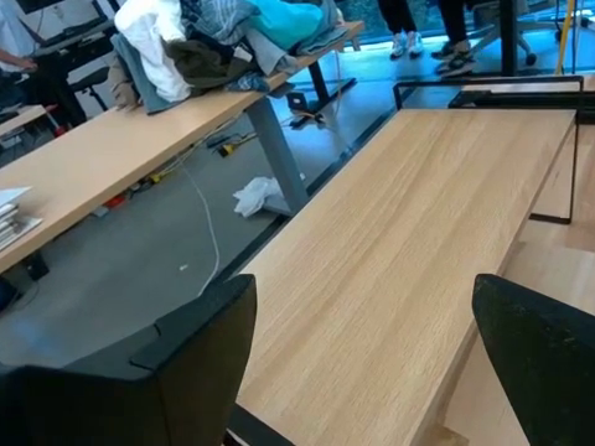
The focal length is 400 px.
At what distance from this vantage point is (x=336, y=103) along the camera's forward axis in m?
3.25

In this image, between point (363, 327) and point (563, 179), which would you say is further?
point (563, 179)

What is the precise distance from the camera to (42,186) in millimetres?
1094

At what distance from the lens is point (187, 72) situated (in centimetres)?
128.0

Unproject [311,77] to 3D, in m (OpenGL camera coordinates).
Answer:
(0.123, 1.206, -3.322)

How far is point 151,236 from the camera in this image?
2.47m

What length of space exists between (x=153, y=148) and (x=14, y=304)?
1.86 metres

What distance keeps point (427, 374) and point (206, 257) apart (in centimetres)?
190.3

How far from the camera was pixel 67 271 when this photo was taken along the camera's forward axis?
243.5 cm

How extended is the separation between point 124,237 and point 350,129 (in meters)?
1.64

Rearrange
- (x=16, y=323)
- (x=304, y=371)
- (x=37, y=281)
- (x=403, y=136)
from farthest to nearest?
(x=37, y=281)
(x=16, y=323)
(x=403, y=136)
(x=304, y=371)

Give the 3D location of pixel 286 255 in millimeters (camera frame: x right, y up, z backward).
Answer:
(-9, -29, -356)

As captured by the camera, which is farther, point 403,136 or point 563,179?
point 563,179

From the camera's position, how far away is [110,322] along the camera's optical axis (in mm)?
1879

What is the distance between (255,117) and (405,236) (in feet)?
4.91

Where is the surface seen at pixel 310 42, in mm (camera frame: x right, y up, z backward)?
(45, 596, -1324)

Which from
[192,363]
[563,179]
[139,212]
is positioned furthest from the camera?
[139,212]

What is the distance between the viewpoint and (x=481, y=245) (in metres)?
0.29

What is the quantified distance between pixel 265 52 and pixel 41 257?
226.9cm

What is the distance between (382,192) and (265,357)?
0.19 m

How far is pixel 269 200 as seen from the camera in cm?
222.1

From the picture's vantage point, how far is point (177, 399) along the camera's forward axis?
0.207 feet

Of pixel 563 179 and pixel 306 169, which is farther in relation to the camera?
pixel 306 169
